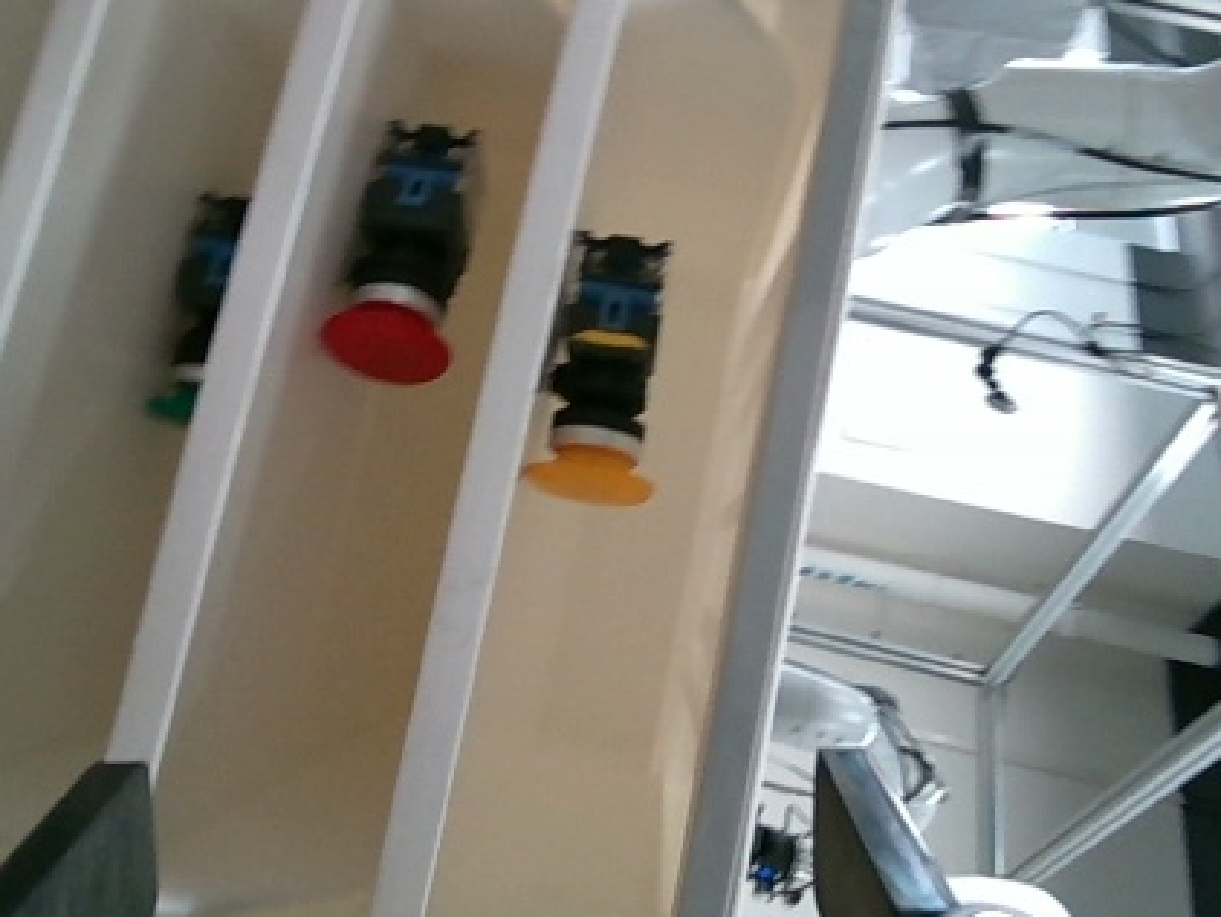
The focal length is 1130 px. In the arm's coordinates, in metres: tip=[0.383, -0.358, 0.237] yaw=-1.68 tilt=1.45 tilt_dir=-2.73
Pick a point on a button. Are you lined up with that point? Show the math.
Button: at (597, 383)
Spot straight below the gripper: left of the image
Error right in the image ≈ 0.122 m
Error up in the image ≈ -0.125 m
Image right, in the arm's axes = (cos(yaw), sin(yaw)) = (cos(-1.68), sin(-1.68)) = (-0.109, -0.994)
Image up, in the arm's axes = (-sin(yaw), cos(yaw)) = (0.994, -0.109)
Move = error right × image right + error up × image up = 0.122 × (-0.109, -0.994) + (-0.125) × (0.994, -0.109) = (-0.138, -0.108) m
New position = tip + move = (0.383, -0.358) + (-0.138, -0.108) = (0.245, -0.466) m
Distance to move = √((-0.138)² + (-0.108)²) = 0.175 m
Lined up (within 0.02 m)? 0.175 ≥ 0.02, so no
